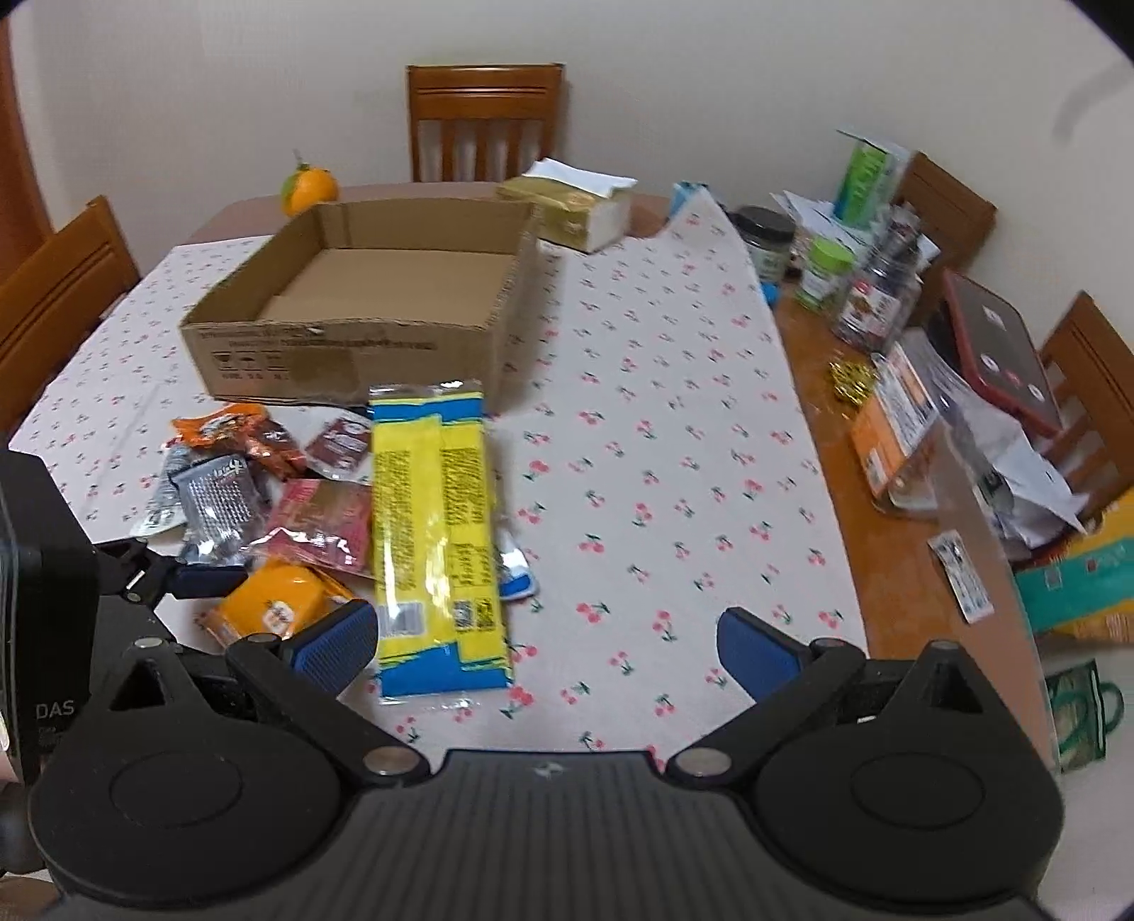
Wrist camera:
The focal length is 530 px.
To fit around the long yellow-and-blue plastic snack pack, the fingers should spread 64 millimetres.
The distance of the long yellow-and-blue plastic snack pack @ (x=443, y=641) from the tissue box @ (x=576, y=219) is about 457 millimetres.
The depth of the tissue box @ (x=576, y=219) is 517 millimetres.
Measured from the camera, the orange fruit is 554 millimetres away.
